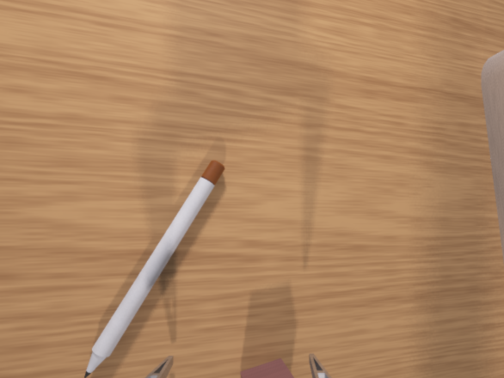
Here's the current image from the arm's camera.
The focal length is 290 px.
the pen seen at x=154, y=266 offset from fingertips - Left: 0.05 m, then up: 0.05 m, then back: 0.00 m.
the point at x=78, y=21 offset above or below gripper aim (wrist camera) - Up: 0.20 m.
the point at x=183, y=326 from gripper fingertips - 0.04 m.
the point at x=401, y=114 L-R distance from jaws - Right: 0.12 m.
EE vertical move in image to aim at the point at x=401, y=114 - Up.
